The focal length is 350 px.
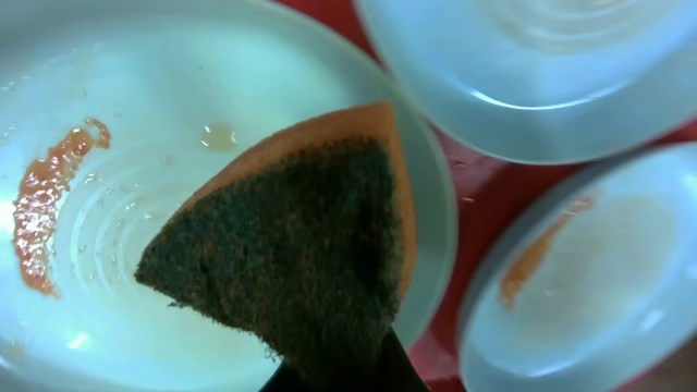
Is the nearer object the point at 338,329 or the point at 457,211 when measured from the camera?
the point at 338,329

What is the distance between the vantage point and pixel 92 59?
3.98 inches

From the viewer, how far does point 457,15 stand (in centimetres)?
11.7

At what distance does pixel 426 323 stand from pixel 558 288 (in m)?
0.09

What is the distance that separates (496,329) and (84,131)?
0.22 metres

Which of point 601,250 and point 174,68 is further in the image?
point 601,250

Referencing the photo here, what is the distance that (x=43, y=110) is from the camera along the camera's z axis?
104 mm

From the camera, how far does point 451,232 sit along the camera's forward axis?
6.40 inches

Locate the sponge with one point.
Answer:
(294, 250)

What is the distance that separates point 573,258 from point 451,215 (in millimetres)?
95

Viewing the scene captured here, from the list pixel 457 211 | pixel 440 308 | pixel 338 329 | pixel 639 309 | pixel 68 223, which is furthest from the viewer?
pixel 639 309

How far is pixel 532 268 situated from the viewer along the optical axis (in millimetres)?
192

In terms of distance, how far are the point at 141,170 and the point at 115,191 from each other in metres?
0.01

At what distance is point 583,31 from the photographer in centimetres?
13.2

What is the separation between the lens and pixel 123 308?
0.459ft

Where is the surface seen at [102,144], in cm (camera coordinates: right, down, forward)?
(-7.8, -1.7, 11.2)

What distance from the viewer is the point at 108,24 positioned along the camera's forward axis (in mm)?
98

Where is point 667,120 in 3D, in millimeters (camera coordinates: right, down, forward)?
(128, -31, 141)
